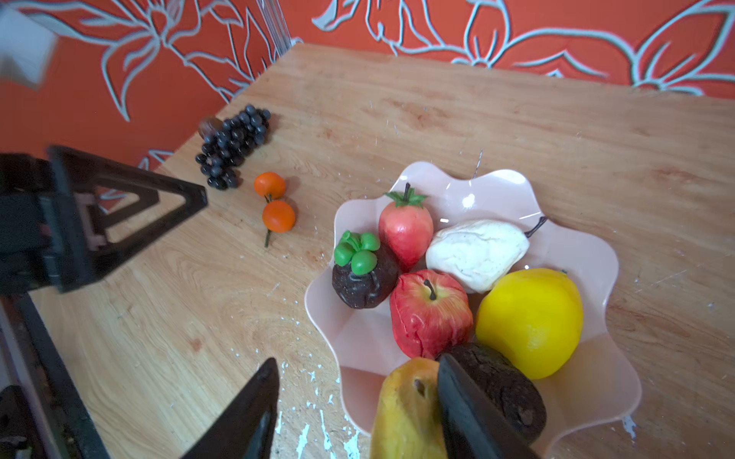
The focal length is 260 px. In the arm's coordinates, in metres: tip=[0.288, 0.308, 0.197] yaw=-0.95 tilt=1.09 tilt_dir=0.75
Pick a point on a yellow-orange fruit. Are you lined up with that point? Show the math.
Yellow-orange fruit: pixel (406, 409)
Where the gripper would land if lowered vertically: (403, 393)
Gap right in the image ~ 0.017 m
Gap up in the image ~ -0.012 m
Image right, in the arm's axes = (cos(yaw), sin(yaw)) = (cos(-0.95), sin(-0.95)) = (0.582, -0.813)
Image up, in the arm's axes = (-sin(yaw), cos(yaw)) = (0.813, 0.582)
Move = gap right * image right + gap up * image up = 0.017 * (0.582, -0.813) + (-0.012) * (0.813, 0.582) = (0.000, -0.021) m
New position = tip + move = (0.288, 0.308) + (0.000, -0.021) = (0.288, 0.287) m
Length of the move = sqrt(0.000**2 + (-0.021)**2) = 0.021 m
Lined up (within 0.02 m)? 0.021 >= 0.02, so no
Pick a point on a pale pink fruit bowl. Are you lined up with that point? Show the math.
Pale pink fruit bowl: pixel (497, 179)
Where the gripper would land if lowered vertically: (403, 393)
Gap right in the image ~ 0.121 m
Gap up in the image ~ 0.171 m
Image right, in the arm's axes = (cos(yaw), sin(yaw)) = (cos(-0.95), sin(-0.95)) = (0.582, -0.813)
Image up, in the arm's axes = (-sin(yaw), cos(yaw)) = (0.813, 0.582)
Move = gap right * image right + gap up * image up = 0.121 * (0.582, -0.813) + 0.171 * (0.813, 0.582) = (0.209, 0.001) m
New position = tip + move = (0.288, 0.308) + (0.209, 0.001) = (0.497, 0.309) m
Length of the move = sqrt(0.209**2 + 0.001**2) = 0.209 m
Lined up (within 0.02 m)? 0.209 >= 0.02, so no
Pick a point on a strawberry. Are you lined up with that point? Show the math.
Strawberry: pixel (406, 230)
Where the gripper would land if lowered vertically: (403, 393)
Gap right in the image ~ 0.023 m
Gap up in the image ~ 0.118 m
Image right, in the arm's axes = (cos(yaw), sin(yaw)) = (cos(-0.95), sin(-0.95)) = (0.582, -0.813)
Image up, in the arm's axes = (-sin(yaw), cos(yaw)) = (0.813, 0.582)
Move = gap right * image right + gap up * image up = 0.023 * (0.582, -0.813) + 0.118 * (0.813, 0.582) = (0.109, 0.050) m
New position = tip + move = (0.288, 0.308) + (0.109, 0.050) = (0.397, 0.358) m
Length of the move = sqrt(0.109**2 + 0.050**2) = 0.120 m
Lined up (within 0.02 m)? 0.120 >= 0.02, so no
